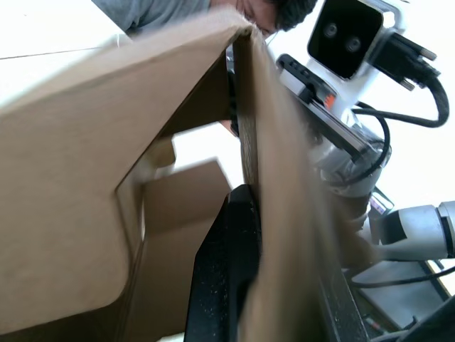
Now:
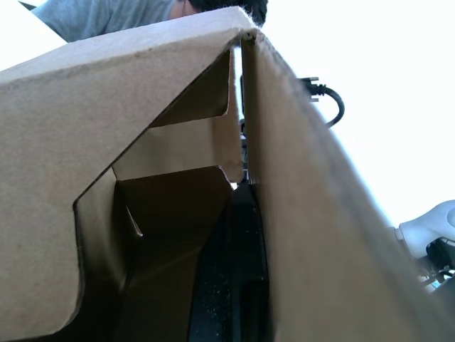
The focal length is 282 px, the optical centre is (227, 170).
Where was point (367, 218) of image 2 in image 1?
on the gripper
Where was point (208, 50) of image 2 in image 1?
moved
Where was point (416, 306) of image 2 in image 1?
on the gripper
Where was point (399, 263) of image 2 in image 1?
on the gripper
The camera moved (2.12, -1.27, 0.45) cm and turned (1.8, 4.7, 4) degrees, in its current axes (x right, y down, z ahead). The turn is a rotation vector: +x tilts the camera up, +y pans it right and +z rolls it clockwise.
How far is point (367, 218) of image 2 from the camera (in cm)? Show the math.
Match in image 1: it moves with the camera, so can't triangulate
Depth by eye ~ 4.0 cm
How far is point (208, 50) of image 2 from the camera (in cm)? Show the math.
Match in image 1: it moved, so can't triangulate
Depth by eye ~ 5.0 cm
